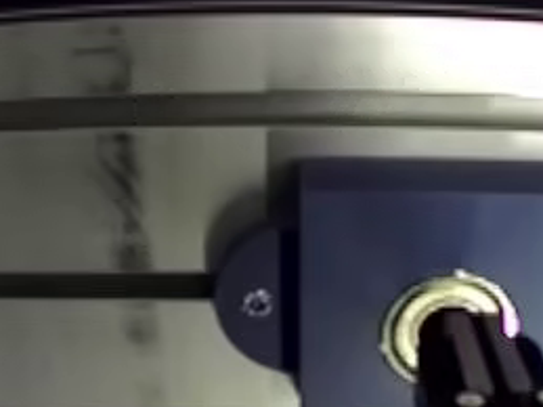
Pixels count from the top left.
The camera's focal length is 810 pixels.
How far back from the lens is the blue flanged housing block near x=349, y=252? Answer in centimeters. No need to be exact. ~19 cm.
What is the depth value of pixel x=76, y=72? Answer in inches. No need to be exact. ~8 in.
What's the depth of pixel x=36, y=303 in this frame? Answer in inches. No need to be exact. ~9 in.
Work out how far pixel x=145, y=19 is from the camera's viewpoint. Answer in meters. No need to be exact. ~0.19 m.
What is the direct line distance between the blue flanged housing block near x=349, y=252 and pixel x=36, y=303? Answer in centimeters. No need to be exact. ~10 cm.
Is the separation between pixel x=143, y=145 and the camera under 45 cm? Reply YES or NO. YES.
